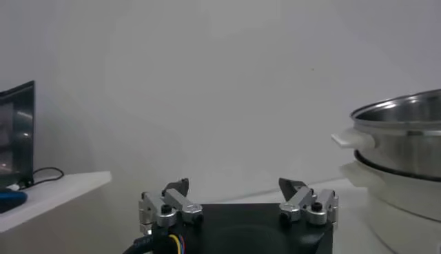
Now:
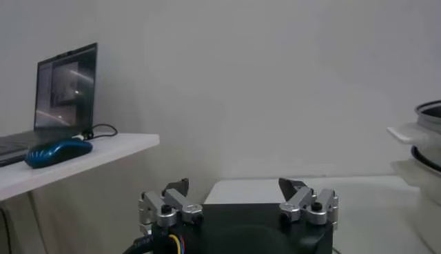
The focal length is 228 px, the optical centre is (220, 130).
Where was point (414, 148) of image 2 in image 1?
[356, 151]
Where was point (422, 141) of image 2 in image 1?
[358, 144]
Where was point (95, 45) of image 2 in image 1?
[32, 83]
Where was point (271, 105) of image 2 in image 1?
[227, 126]
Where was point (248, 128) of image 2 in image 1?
[207, 152]
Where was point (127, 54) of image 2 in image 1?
[72, 90]
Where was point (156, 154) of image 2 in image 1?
[114, 192]
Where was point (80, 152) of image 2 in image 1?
[12, 204]
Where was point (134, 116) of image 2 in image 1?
[85, 154]
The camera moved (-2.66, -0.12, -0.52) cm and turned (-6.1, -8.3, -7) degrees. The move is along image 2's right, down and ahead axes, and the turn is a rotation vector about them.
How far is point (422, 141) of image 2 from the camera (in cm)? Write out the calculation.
In image 1: (358, 144)
Lens distortion: small
Corrected for the turn = (358, 144) rotated by (6.1, 8.3, 7) degrees = (405, 140)
Disparity in x = 405 - 422 = -17 px
Pixels from centre = 405 - 220 = 185 px
Depth = (focal length · move right - pixels from centre · move ahead) / disparity = (228 · (-2.66) - 185 · (-0.52)) / (-17) = (-606.48 - (-96.2)) / (-17) = -510.28 / (-17) = 30.0 cm
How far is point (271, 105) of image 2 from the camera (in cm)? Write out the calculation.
In image 1: (227, 126)
Lens distortion: small
Corrected for the turn = (227, 126) rotated by (6.1, 8.3, 7) degrees = (263, 104)
Disparity in x = 263 - 271 = -8 px, too small to triangulate
Depth ≈ 66.0 cm
